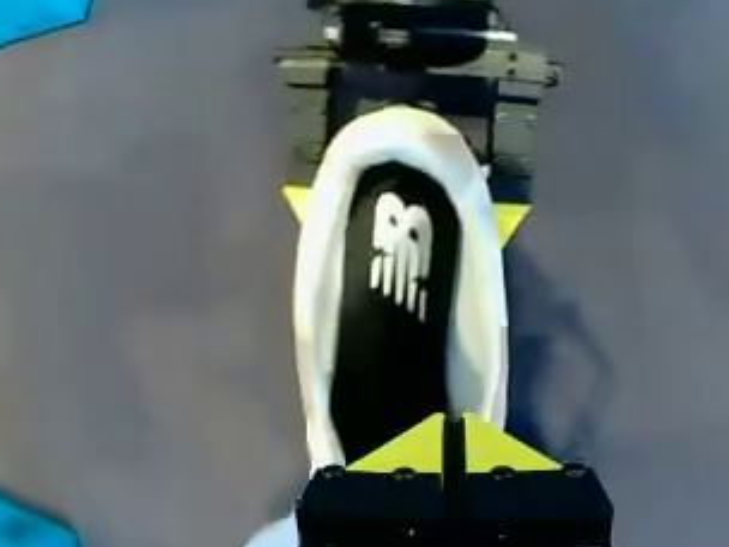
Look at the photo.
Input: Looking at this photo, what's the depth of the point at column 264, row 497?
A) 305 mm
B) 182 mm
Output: A
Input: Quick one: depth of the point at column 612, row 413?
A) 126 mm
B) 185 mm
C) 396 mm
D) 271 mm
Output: D
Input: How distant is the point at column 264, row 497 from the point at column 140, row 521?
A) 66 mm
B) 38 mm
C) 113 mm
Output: C
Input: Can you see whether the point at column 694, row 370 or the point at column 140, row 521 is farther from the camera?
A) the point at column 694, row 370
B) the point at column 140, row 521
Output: B
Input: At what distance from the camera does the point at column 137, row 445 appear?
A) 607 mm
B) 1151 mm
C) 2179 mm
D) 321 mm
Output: D
